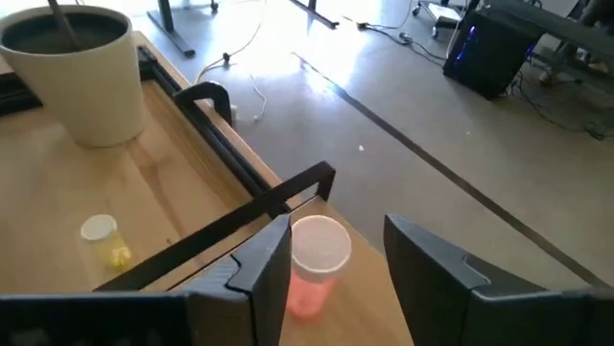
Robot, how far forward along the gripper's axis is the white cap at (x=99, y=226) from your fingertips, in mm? 143
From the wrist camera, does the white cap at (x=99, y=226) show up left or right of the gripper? left
